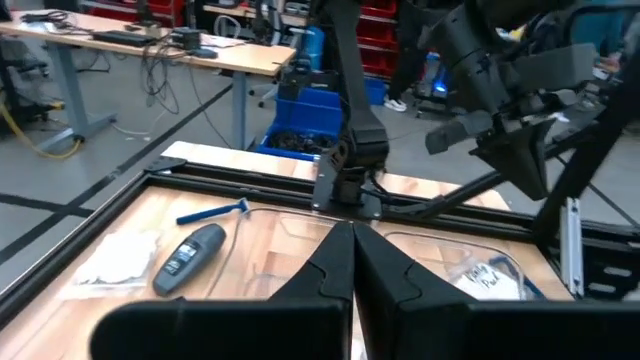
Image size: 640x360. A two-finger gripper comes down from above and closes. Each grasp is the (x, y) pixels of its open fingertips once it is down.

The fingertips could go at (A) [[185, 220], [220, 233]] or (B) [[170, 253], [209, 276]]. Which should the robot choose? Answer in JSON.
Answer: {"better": "B", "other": "misses"}

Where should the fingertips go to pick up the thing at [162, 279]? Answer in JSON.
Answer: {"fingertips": [[165, 253], [209, 279]]}

